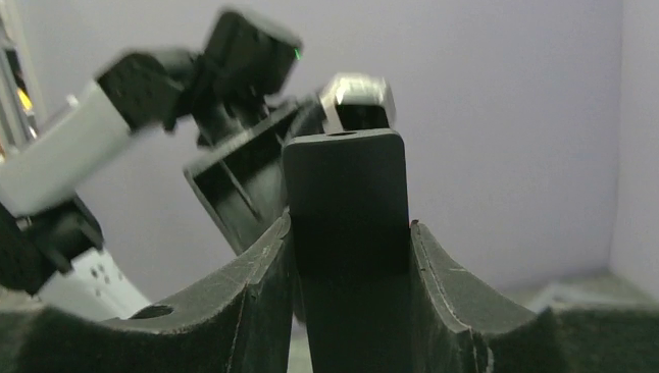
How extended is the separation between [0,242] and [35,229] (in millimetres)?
31

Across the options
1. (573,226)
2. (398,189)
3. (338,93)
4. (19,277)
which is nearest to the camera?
(398,189)

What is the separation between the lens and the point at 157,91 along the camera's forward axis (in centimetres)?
37.9

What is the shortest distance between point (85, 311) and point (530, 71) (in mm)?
746

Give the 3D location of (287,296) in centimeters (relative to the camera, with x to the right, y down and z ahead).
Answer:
(-1.1, 2.9, 11.8)

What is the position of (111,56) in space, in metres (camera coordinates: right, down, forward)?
(-0.331, -0.199, 0.703)

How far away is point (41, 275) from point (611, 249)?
0.964 meters

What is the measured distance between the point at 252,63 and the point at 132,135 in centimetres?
13.6

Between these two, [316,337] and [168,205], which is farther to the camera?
[168,205]

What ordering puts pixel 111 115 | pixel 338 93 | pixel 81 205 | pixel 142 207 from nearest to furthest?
1. pixel 338 93
2. pixel 111 115
3. pixel 81 205
4. pixel 142 207

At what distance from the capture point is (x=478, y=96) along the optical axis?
2.479ft

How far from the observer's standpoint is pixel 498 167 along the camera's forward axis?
0.799 metres

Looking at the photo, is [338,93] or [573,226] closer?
[338,93]

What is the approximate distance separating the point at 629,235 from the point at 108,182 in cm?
94.3

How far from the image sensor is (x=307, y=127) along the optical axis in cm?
30.0

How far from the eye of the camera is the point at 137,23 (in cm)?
68.6

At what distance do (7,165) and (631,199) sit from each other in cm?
94.4

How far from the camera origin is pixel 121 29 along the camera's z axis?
68.8 cm

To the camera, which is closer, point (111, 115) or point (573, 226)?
point (111, 115)

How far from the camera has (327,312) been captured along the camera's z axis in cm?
14.7

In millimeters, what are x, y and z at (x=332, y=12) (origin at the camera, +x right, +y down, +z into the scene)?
(5, -276, 697)

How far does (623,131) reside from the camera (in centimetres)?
77.8

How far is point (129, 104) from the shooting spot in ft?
1.298
